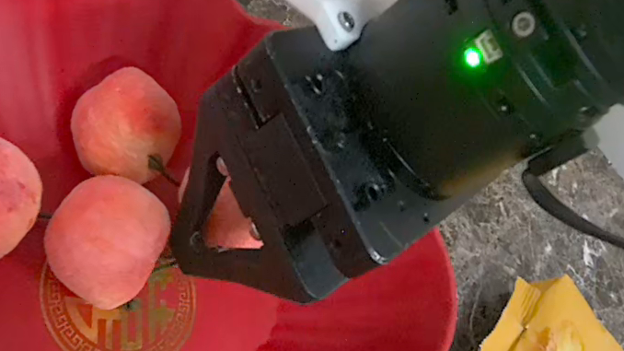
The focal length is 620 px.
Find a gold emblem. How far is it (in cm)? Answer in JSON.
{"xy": [117, 333], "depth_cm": 22.9}
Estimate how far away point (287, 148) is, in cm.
16.7
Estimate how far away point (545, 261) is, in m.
0.395
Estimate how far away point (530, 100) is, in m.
0.151
